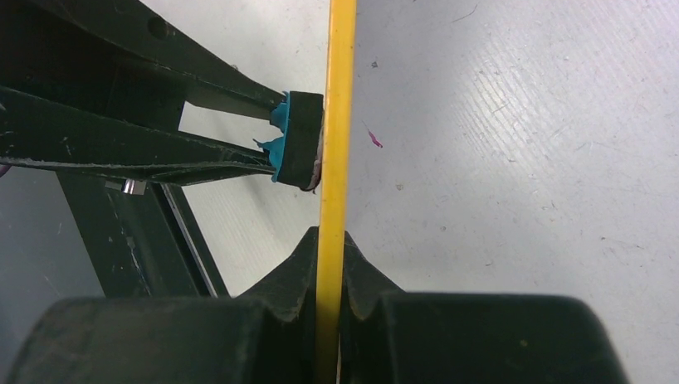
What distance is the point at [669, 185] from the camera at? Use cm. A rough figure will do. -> Around 21cm
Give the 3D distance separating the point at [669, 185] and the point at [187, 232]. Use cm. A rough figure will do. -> Around 38cm
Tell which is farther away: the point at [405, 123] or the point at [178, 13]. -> The point at [178, 13]
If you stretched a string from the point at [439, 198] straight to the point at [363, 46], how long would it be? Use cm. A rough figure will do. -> Around 13cm
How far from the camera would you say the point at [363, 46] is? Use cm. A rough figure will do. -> Around 27cm
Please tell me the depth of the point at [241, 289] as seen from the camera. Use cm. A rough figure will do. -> Around 33cm
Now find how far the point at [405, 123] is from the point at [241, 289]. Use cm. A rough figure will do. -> Around 21cm
